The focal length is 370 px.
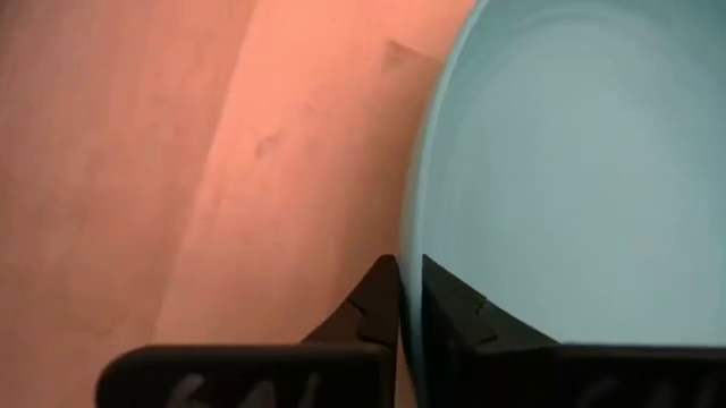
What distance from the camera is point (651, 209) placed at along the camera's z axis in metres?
0.162

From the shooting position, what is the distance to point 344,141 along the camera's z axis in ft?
0.391

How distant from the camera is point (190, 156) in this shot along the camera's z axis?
0.102m

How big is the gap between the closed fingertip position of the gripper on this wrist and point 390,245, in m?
0.013

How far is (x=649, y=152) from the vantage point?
162 millimetres

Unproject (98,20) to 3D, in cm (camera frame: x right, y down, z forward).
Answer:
(-7.2, -5.1, 9.8)

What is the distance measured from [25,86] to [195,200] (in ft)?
0.159

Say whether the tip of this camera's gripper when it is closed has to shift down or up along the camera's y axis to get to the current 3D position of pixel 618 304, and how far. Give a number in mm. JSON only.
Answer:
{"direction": "down", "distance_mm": 22}

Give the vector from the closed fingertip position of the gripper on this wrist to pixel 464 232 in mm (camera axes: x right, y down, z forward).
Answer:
(23, -10, 13)

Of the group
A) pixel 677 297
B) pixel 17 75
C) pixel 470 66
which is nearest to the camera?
pixel 17 75

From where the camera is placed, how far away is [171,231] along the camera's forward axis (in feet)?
0.319

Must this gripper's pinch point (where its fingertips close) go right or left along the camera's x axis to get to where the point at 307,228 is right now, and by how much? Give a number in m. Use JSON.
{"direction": "left", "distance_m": 0.028}

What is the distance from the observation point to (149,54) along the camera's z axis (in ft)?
0.334

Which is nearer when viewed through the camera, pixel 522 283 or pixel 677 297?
pixel 522 283

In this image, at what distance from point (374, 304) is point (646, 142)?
15.9cm

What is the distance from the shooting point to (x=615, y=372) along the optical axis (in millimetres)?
35

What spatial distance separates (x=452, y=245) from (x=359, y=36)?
7.8 centimetres

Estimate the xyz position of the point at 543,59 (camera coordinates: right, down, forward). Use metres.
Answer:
(0.067, -0.055, 0.136)

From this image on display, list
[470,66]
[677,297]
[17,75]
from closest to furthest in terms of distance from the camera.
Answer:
[17,75] → [470,66] → [677,297]

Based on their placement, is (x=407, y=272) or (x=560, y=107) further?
(x=560, y=107)

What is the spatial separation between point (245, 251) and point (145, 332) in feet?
0.103

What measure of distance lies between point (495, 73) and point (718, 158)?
0.134 m

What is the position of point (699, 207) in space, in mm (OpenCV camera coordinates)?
(158, 1, 171)

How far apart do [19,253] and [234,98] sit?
0.213ft

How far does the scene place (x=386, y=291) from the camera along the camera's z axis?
78 millimetres

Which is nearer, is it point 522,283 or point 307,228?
point 307,228

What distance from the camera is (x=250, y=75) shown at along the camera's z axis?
111mm
